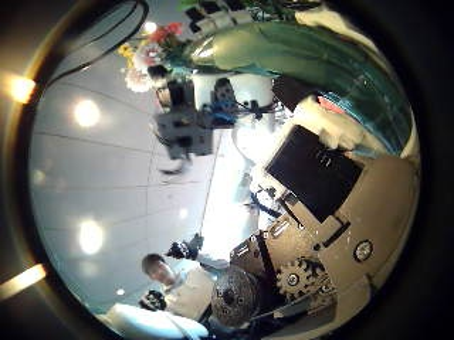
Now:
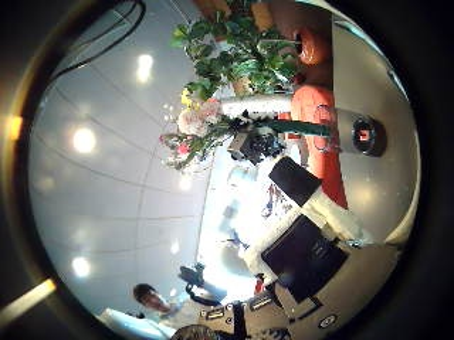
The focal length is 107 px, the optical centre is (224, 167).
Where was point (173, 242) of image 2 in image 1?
[181, 208]
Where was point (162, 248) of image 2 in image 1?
[171, 213]
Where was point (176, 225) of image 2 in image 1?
[184, 191]
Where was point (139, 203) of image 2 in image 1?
[147, 170]
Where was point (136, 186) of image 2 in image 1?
[141, 152]
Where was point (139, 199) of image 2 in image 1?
[147, 166]
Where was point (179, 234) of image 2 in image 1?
[187, 199]
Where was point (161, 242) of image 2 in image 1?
[169, 208]
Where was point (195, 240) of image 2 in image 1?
[202, 205]
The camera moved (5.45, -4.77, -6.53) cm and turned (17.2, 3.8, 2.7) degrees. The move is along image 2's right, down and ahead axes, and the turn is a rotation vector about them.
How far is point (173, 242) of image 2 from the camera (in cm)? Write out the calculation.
Same point in image 1: (181, 208)
Lens distortion: too large to triangulate
Depth by eye ≈ 206.6 cm
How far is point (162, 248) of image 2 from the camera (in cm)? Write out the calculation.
Same point in image 1: (171, 213)
Lens distortion: too large to triangulate
Depth by eye ≈ 174.7 cm
